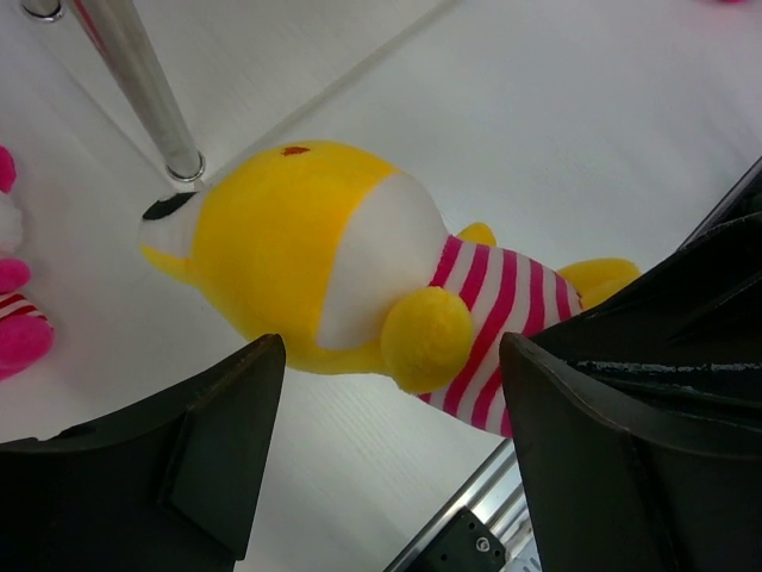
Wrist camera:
Input: Which one is the hand closer to, the doll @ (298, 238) or the shelf leg?
Output: the doll
